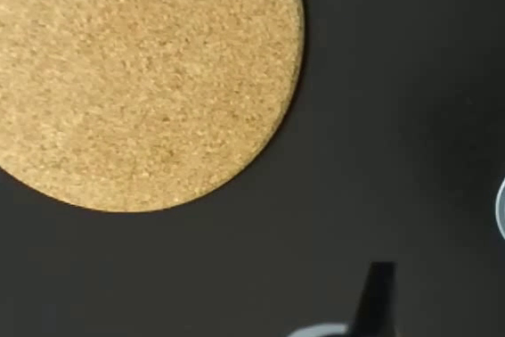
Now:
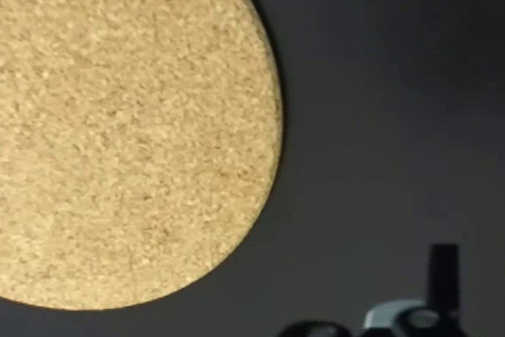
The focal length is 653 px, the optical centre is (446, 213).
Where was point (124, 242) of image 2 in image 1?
[133, 153]
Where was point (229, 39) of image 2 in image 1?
[273, 9]
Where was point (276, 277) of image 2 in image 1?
[250, 220]
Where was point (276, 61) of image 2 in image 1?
[305, 35]
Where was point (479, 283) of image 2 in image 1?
[420, 270]
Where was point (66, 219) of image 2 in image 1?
[92, 121]
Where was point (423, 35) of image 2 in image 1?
[425, 47]
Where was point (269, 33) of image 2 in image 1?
[306, 13]
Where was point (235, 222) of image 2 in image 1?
[231, 159]
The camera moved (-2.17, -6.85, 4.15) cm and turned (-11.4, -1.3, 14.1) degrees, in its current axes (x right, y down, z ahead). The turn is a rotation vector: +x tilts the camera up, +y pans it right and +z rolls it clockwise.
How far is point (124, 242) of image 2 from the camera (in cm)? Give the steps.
In image 1: (133, 153)
Lens distortion: small
With the camera's turn undone = (133, 153) rotated by (11.4, 1.3, -14.1) degrees = (122, 100)
Disparity in y = 100 - 242 = -142 px
Pixels from centre = 100 - 213 = -113 px
Depth = (focal length * move down - pixels from centre * move ahead) / disparity = (653 * (-6.85) - (-113) * 4.15) / (-142) = (-4473.05 - (-468.95)) / (-142) = -4004.1 / (-142) = 28.2 cm
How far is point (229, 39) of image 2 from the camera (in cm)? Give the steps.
In image 1: (273, 9)
Lens distortion: small
With the camera's turn undone = (273, 9) rotated by (11.4, 1.3, -14.1) degrees = (211, -89)
Disparity in y = -89 - 39 = -128 px
Pixels from centre = -89 - 213 = -302 px
Depth = (focal length * move down - pixels from centre * move ahead) / disparity = (653 * (-6.85) - (-302) * 4.15) / (-128) = (-4473.05 - (-1253.3)) / (-128) = -3219.75 / (-128) = 25.2 cm
